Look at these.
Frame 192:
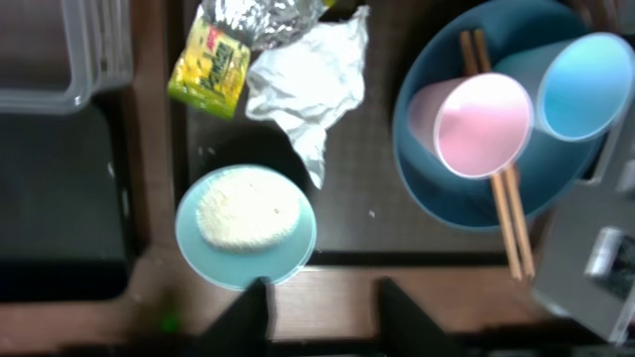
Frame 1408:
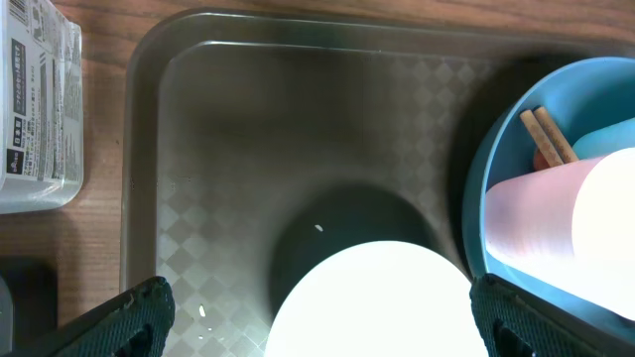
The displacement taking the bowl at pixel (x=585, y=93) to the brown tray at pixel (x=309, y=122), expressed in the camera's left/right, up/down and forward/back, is 18.8 centimeters to the left, 2.2 centimeters down and 0.9 centimeters back.
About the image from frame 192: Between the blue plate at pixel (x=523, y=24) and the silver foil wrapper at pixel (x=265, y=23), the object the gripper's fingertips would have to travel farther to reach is the blue plate.
